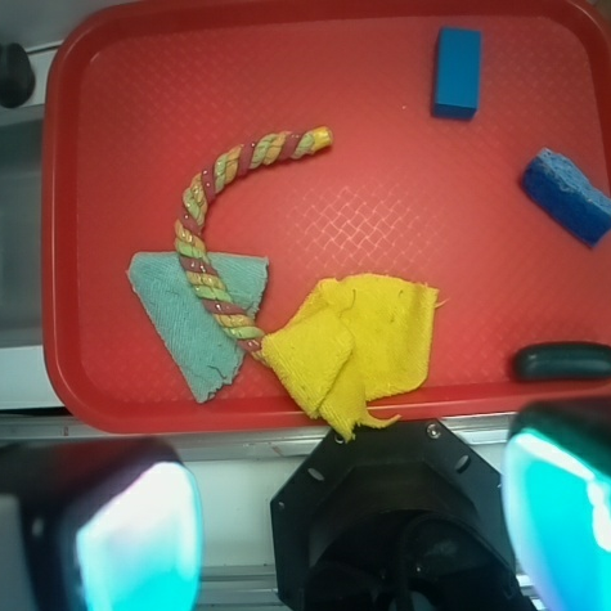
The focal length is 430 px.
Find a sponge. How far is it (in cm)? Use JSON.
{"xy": [571, 197], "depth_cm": 25.4}
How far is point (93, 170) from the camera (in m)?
0.273
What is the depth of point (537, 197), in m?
0.271
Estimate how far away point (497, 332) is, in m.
0.272
